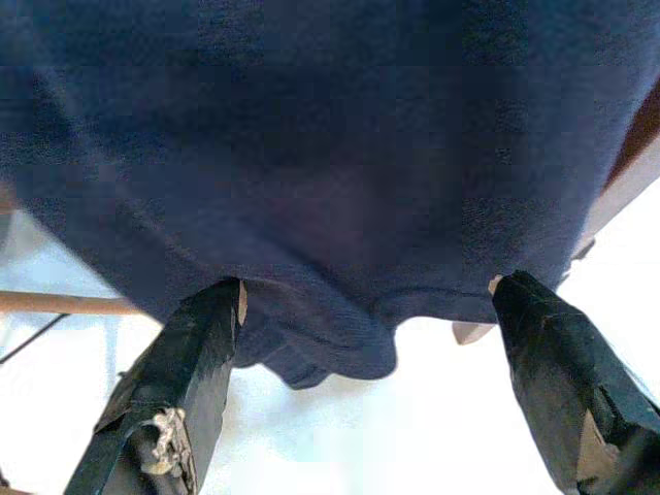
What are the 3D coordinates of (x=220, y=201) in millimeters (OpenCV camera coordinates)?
(-24, -9, 90)

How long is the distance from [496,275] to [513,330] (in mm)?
24

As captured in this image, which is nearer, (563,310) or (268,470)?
(563,310)

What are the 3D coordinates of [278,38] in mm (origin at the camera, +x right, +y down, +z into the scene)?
(-9, -35, 72)

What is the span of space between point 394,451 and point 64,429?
0.498 m

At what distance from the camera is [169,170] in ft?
0.271

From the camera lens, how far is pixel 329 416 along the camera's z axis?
60.8 centimetres

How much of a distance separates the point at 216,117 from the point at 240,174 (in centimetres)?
1.3

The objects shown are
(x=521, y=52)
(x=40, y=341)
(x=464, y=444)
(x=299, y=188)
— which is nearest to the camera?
(x=521, y=52)

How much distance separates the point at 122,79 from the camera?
0.072 m

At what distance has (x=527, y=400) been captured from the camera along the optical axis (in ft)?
0.286

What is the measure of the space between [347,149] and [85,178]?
54mm

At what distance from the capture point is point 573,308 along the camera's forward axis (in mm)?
85

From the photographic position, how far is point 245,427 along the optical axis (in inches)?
24.06

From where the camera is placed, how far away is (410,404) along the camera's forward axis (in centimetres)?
60.6

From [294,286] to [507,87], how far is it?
67mm

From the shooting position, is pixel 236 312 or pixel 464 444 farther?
pixel 464 444

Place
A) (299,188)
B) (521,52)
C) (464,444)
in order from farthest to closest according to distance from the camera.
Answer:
1. (464,444)
2. (299,188)
3. (521,52)

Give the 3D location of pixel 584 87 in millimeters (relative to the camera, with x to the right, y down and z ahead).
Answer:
(46, -28, 76)

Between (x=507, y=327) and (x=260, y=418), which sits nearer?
(x=507, y=327)

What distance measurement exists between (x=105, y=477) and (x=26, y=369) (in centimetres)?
79.3

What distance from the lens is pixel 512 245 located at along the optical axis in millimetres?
111

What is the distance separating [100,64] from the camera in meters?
0.070
